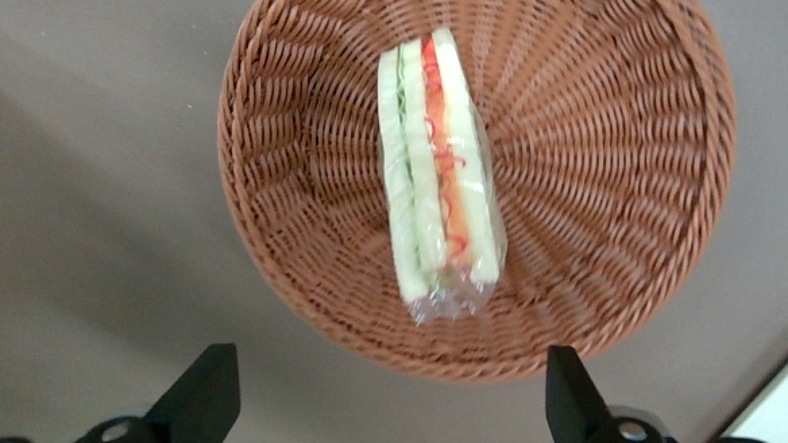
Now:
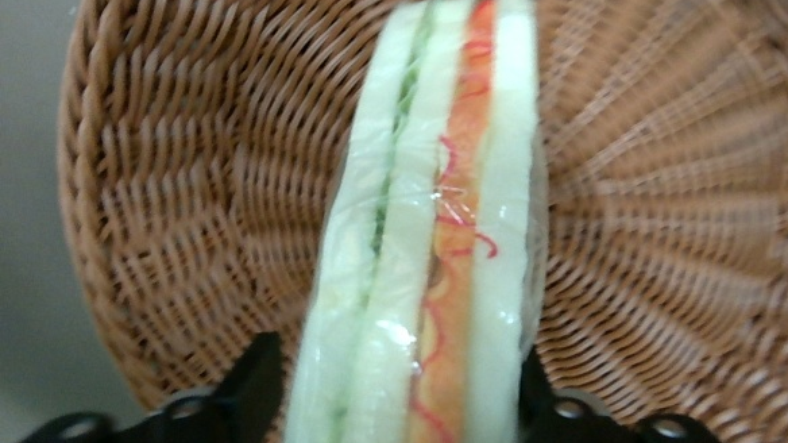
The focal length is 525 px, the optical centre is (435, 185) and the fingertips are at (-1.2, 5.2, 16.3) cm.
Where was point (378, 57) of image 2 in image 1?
[380, 85]
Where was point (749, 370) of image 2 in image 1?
[639, 202]
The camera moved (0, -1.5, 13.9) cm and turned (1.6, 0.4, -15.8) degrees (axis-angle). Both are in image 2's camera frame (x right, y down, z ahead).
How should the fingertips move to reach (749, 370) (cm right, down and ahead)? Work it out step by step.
In image 1: (639, 202)
Lens distortion: small
Corrected for the turn = (639, 202) rotated by (-1.6, -0.4, 15.8) degrees = (621, 271)
Shift in x = 621 - 749 = -128 px
Pixels from centre = 621 - 435 = 186 px
Depth = (focal length * move right - pixels from centre * move ahead) / shift = (525 * 0 - 186 * 13.9) / (-128) = (0 - 2585.4) / (-128) = -2585.4 / (-128) = 20.2 cm
Right of the camera = (x - centre x) * depth / focal length = (749 - 435) * 20.2 / 525 = 12.1 cm
Down from the camera = (y - centre y) * depth / focal length = (370 - 185) * 20.2 / 525 = 7.1 cm
Offset = (right, down, depth) - fingertips = (12.1, 7.1, 20.2) - (-1.2, 5.2, 16.3) = (13.3, 1.9, 3.9) cm
Would the fingertips close on that exact spot? no
